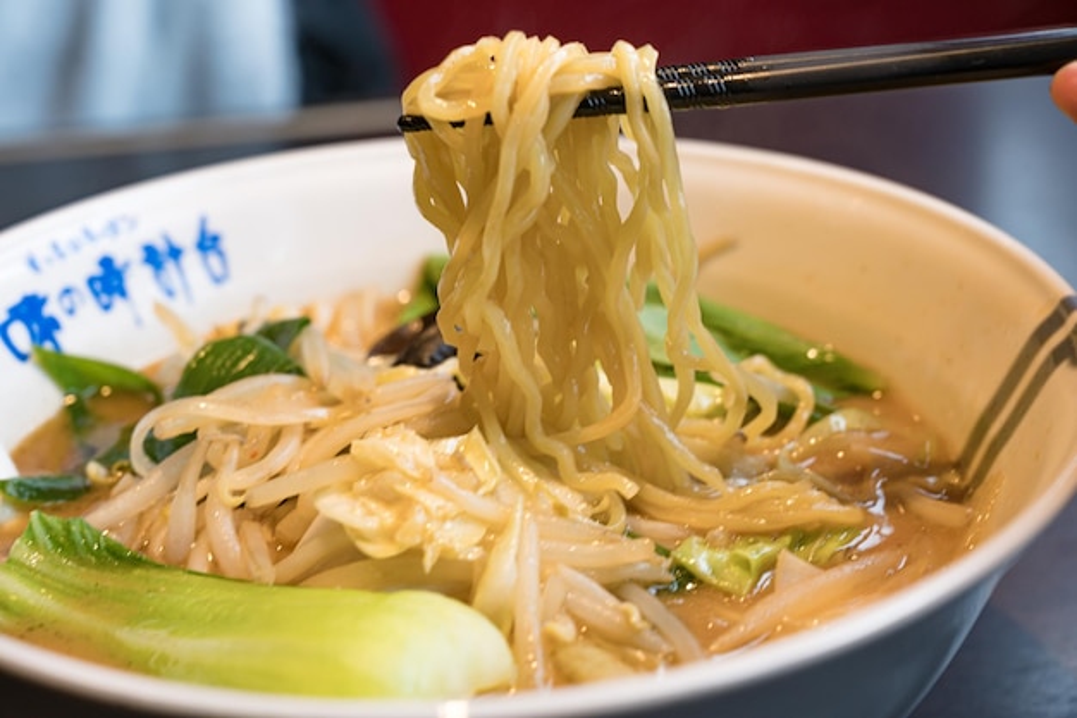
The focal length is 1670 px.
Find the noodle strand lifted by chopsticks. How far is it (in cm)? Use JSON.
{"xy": [566, 257], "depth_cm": 29.8}
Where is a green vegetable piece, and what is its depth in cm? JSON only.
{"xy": [771, 346], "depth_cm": 37.2}
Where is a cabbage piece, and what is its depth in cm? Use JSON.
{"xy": [756, 555], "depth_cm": 29.2}
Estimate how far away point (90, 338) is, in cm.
37.4
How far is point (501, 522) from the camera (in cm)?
28.0
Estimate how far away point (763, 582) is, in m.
0.292
